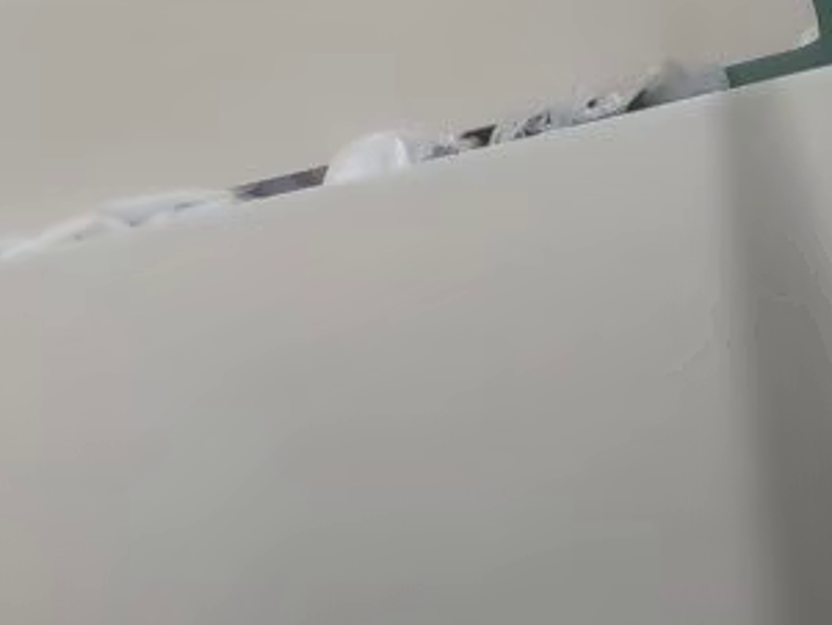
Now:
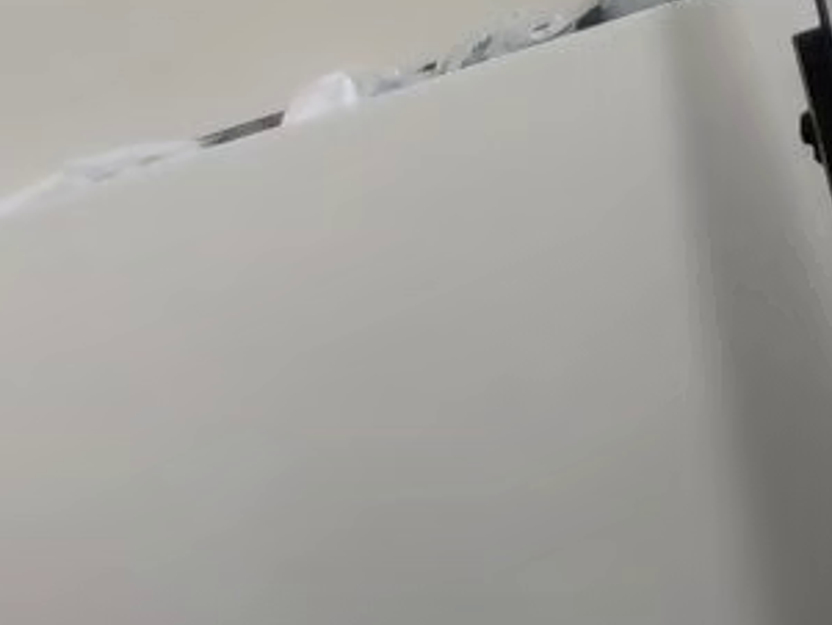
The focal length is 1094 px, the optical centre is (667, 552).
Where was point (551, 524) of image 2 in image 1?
[583, 591]
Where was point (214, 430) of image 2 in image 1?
[241, 481]
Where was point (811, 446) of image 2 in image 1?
out of view
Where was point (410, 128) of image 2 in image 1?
[461, 193]
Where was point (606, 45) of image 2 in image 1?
[662, 126]
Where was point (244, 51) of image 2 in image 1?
[286, 105]
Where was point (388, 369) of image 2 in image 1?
[425, 429]
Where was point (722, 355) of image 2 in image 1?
[762, 432]
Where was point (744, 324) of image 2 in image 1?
[785, 403]
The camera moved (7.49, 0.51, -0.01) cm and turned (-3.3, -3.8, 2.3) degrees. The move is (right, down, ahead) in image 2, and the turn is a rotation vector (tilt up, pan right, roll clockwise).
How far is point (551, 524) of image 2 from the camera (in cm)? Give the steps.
Same point in image 1: (583, 591)
Lens distortion: small
Corrected for the turn = (583, 591) rotated by (3.3, 3.8, -2.3) degrees = (656, 530)
Parallax in x = 656 − 551 = 105 px
Pixels from centre = 656 − 667 = -11 px
Depth = (focal length × move right − pixels from centre × move ahead) / parallax = (1094 × 7.49 − (-11) × (-0.01)) / 105 = (8194.06 − 0.11) / 105 = 8193.95 / 105 = 78.0 cm
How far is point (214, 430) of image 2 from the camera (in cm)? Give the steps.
Same point in image 1: (241, 481)
Lens distortion: small
Corrected for the turn = (241, 481) rotated by (3.3, 3.8, -2.3) degrees = (317, 435)
Parallax in x = 317 − 214 = 103 px
Pixels from centre = 317 − 667 = -350 px
Depth = (focal length × move right − pixels from centre × move ahead) / parallax = (1094 × 7.49 − (-350) × (-0.01)) / 103 = (8194.06 − 3.5) / 103 = 8190.56 / 103 = 79.5 cm
